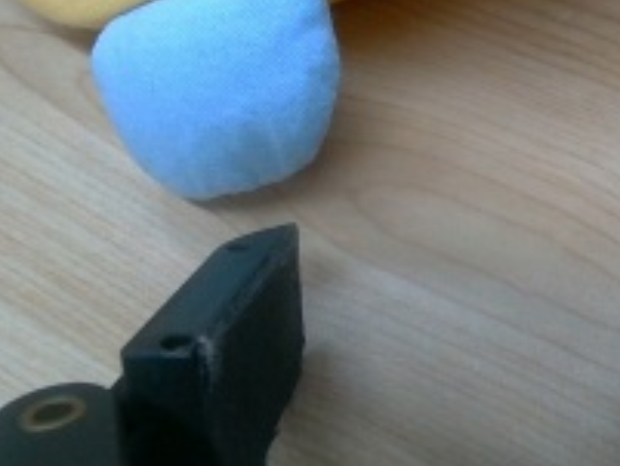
What is the true 3D distance from the spot at (x=559, y=124) to the spot at (x=47, y=189) in millimeters?
About 99 millimetres.
Any idea how far the spot at (x=368, y=270) is from the spot at (x=84, y=365) in millimeters?
About 48 millimetres.
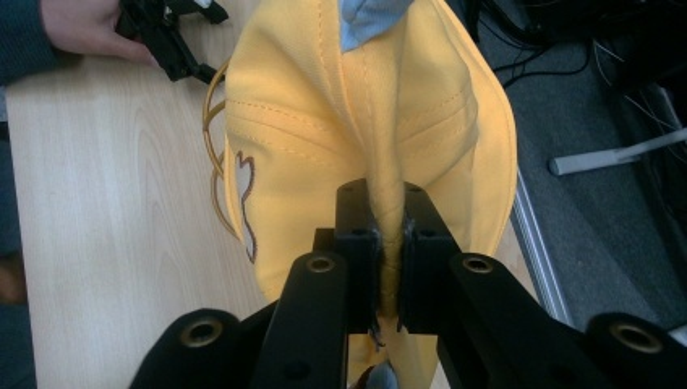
What is the true 3D distance from the spot at (x=543, y=248) to the spot at (x=289, y=307) in millimeters?
About 1456 millimetres.
Any idea how far the spot at (x=23, y=350) is from the spot at (x=86, y=49) in millimeters?
About 318 millimetres.
